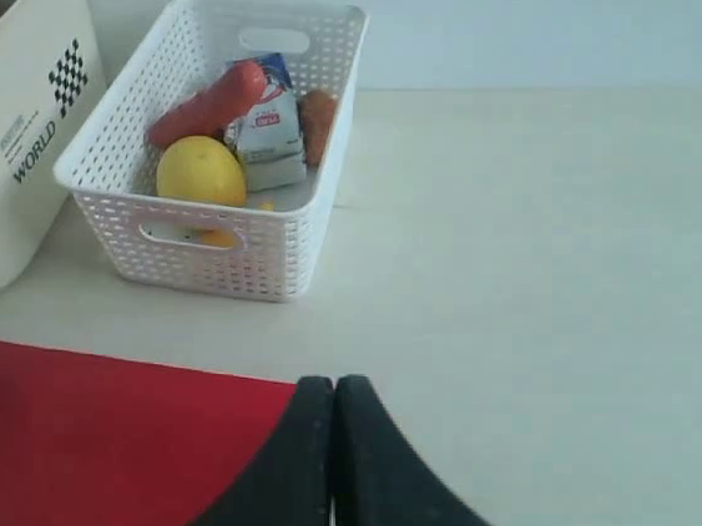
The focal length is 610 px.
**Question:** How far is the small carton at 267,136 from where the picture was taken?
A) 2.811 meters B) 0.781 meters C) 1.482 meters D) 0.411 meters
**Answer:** D

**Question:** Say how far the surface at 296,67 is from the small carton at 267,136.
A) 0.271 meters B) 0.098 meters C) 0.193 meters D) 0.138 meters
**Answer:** B

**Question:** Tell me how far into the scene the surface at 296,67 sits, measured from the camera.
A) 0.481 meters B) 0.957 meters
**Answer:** A

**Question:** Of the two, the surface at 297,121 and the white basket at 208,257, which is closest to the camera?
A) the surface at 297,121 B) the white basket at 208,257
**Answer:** B

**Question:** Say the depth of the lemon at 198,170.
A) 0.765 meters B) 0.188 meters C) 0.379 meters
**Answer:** C

